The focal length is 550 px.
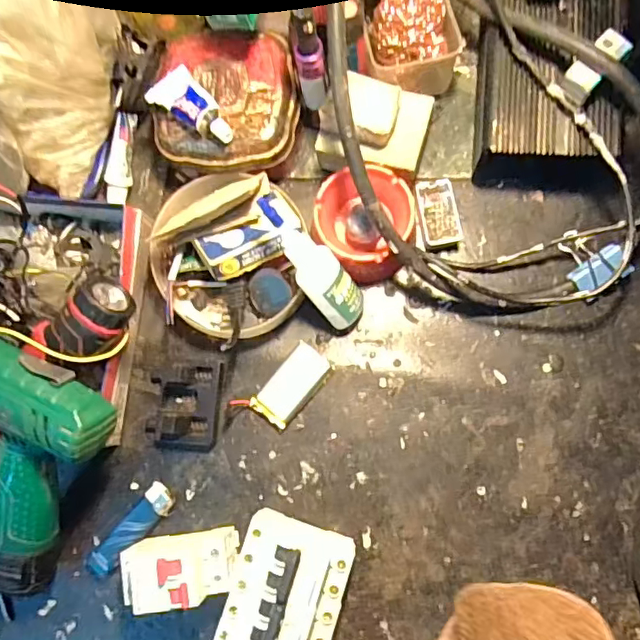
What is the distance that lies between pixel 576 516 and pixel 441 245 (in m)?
0.235

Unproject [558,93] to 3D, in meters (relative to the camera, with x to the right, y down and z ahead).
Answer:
(0.177, -0.168, 0.411)

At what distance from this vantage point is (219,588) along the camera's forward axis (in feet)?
1.286

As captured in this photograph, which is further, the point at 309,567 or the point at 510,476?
the point at 510,476

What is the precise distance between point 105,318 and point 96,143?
17.3 centimetres

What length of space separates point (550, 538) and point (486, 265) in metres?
0.216

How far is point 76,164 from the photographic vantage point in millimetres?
459

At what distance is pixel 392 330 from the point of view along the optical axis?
45.9cm

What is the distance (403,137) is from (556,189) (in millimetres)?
140

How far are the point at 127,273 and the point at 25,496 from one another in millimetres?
177

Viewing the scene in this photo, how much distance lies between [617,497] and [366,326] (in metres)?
0.233

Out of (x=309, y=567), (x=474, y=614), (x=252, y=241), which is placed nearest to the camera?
(x=474, y=614)

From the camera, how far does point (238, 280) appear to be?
44.6 centimetres

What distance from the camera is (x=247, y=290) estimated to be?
1.483 feet

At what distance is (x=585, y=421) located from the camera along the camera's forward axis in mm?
433

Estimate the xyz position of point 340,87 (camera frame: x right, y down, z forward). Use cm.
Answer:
(1.4, -15.6, 37.0)

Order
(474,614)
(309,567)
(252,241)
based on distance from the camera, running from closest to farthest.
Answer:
(474,614), (309,567), (252,241)

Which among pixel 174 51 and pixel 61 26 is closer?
pixel 61 26

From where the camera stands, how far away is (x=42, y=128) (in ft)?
1.401

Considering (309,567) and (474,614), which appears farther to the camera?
(309,567)

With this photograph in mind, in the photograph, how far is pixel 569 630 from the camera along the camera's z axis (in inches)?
8.76

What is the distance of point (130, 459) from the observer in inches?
17.97

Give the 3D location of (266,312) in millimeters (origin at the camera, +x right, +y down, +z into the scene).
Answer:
(-43, -6, 447)
